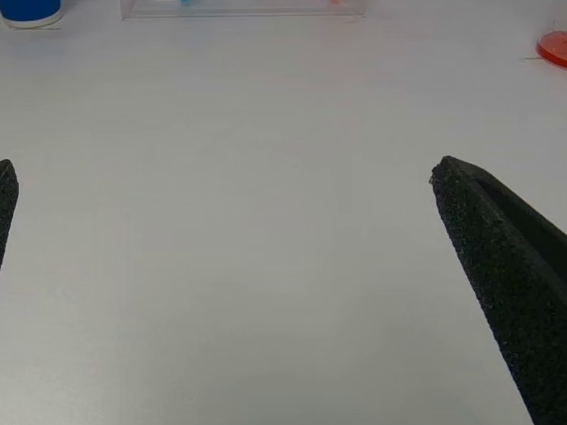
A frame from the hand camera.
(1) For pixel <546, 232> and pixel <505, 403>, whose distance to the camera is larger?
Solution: Pixel <505, 403>.
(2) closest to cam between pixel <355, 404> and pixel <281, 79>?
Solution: Pixel <355, 404>.
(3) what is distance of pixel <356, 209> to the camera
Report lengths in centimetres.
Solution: Roughly 32.5 cm.
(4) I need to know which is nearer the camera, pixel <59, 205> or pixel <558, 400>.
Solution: Pixel <558, 400>.
